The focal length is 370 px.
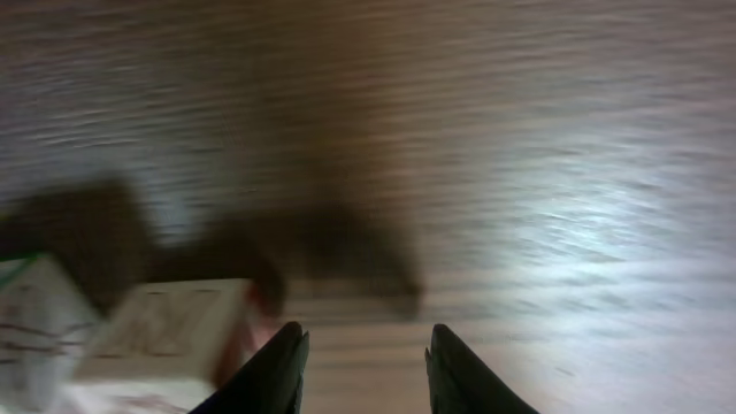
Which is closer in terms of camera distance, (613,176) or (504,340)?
(613,176)

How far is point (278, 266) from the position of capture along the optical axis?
0.100 meters

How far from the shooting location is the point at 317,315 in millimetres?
109

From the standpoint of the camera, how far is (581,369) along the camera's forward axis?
4.74 inches

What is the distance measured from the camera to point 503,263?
0.099 m

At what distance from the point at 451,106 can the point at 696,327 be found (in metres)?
0.104

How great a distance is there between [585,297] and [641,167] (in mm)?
40

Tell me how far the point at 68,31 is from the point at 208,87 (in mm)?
28

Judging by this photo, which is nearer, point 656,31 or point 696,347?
point 656,31

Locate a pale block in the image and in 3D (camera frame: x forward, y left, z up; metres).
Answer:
(174, 328), at (0.084, 0.043, -0.028)

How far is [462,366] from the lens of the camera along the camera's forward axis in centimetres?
7.0

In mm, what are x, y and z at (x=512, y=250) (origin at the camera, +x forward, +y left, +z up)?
(97, -39, -12)

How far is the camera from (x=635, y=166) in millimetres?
85

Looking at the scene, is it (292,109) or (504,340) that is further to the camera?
(504,340)

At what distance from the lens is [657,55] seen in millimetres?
75

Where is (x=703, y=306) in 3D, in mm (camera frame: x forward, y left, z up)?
(107, -98, -29)

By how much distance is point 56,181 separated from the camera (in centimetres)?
8.8

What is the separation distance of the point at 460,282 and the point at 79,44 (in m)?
0.103
